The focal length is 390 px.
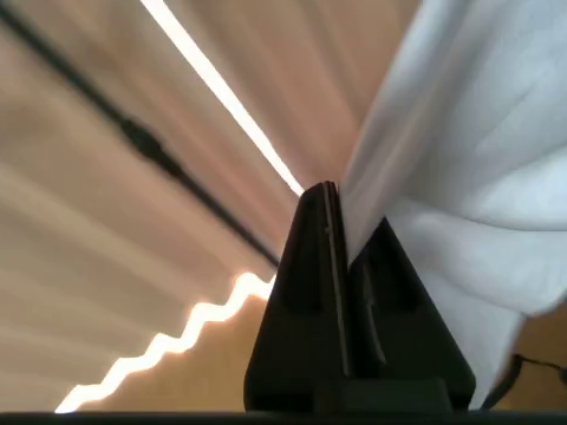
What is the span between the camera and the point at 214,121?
0.828m

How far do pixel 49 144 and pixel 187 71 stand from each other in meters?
0.281

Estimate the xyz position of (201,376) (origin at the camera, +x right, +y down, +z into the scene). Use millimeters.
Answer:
(-258, 518, 1225)

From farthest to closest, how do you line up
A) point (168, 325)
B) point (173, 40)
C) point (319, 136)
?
point (168, 325), point (319, 136), point (173, 40)

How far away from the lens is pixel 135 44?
66.8 centimetres

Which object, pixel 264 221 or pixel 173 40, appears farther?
pixel 264 221

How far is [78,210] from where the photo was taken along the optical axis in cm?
82.8

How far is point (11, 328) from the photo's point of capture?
3.184ft

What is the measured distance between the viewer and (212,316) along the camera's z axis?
1259 millimetres

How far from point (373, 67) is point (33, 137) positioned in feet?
2.260

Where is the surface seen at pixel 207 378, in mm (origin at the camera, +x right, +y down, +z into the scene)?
(-237, 520, 1211)

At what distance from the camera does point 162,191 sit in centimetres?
87.3

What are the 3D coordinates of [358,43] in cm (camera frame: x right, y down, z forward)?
(15.9, -35.8, 80.0)

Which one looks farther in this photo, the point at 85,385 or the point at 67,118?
the point at 85,385

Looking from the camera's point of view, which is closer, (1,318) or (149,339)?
(1,318)

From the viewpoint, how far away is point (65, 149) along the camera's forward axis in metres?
0.727

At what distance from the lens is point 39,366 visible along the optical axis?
111.5 cm

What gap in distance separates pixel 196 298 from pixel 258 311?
20.3cm

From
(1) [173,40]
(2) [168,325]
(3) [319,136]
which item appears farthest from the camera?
(2) [168,325]

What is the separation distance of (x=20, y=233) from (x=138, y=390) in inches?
29.60

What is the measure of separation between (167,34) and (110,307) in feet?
2.367

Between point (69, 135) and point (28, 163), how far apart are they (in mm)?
92

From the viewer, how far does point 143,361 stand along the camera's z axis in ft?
4.244
